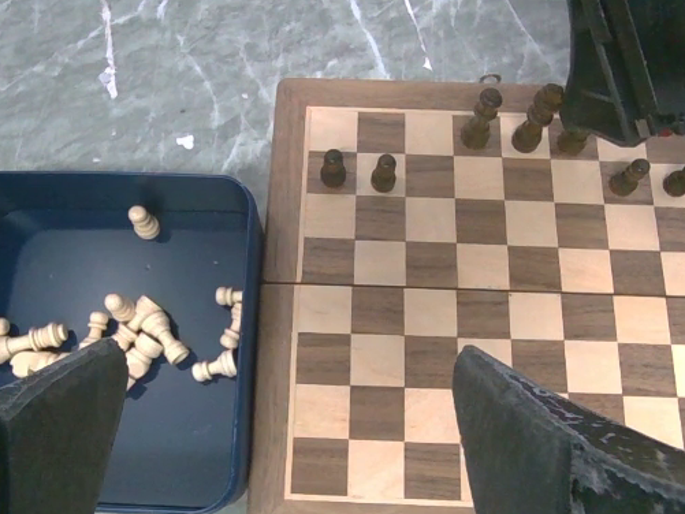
Range to pixel (480, 382)? Approximately 0.126m.
How far is pixel (357, 341) away from pixel (131, 193)? 0.165m or so.
I'd like to know the distance between pixel (157, 215) and pixel (354, 75). It's about 0.171m.
Could you work out the distance between pixel (337, 77) and pixel (665, 309)? Somewhere around 0.261m.
Estimate the distance from the camera to pixel (157, 215). Maybe 0.384m.
how far away is pixel (337, 77) from the camera in this shot Looks like 0.429m.
From this vantage point, how far off is pixel (354, 75)? Approximately 0.430m.
How much distance separates the camera from pixel (665, 309)? Around 0.352m.
